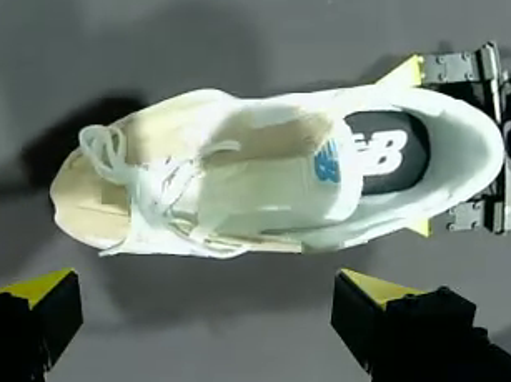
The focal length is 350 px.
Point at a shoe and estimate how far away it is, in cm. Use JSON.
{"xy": [218, 175], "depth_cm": 19.2}
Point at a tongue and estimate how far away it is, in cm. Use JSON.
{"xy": [310, 188], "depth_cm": 17.8}
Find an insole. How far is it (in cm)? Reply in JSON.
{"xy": [391, 138], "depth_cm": 21.9}
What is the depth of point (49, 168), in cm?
28.0
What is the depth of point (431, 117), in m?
0.18
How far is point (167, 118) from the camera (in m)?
0.21
